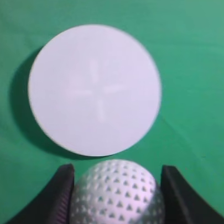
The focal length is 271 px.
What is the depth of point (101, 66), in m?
0.253
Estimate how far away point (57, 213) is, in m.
0.083
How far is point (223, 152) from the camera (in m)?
0.258
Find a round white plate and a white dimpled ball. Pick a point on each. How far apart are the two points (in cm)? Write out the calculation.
Round white plate: pixel (95, 89), depth ≈ 25.2 cm
White dimpled ball: pixel (117, 209), depth ≈ 9.6 cm
Offset in the image plane ≈ 6.0 cm
Depth offset = 25.2 - 9.6 = 15.6 cm
Straight-line distance = √(offset in the image plane² + depth offset²) = √(6.0² + 15.6²) = 16.7 cm
